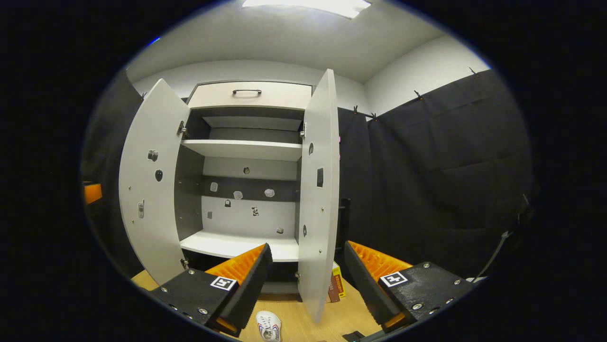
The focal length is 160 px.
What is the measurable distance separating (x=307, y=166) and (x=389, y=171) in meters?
0.803

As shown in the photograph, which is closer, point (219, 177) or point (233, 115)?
point (233, 115)

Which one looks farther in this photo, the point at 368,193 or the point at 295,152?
the point at 368,193

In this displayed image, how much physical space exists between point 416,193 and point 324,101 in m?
0.830

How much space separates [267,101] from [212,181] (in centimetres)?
52.5

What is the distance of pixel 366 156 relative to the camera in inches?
41.99

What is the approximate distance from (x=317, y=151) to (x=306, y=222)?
211 millimetres

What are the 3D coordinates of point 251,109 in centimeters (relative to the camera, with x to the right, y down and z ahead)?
(-20.5, -28.7, 50.9)

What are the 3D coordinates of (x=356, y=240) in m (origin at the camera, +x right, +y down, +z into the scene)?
(0.371, 0.524, 0.939)

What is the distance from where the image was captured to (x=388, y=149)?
3.272 ft

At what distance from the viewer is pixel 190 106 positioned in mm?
440

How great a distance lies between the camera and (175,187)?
1.417ft

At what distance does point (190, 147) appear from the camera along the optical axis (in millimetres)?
500

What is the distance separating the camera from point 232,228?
0.689 metres

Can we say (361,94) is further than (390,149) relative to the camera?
Yes

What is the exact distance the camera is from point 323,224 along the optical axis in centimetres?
26.8

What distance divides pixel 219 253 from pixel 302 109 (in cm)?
68.8

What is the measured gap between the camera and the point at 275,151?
0.607m

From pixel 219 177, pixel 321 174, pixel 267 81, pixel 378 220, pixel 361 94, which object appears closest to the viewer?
pixel 321 174

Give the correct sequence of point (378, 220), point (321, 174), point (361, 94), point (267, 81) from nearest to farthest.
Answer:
point (321, 174)
point (267, 81)
point (378, 220)
point (361, 94)

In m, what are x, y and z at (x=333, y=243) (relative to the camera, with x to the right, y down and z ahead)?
(0.050, 0.137, 0.237)

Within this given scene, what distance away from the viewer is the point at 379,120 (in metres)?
1.110

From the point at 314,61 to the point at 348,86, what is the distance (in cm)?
71.8
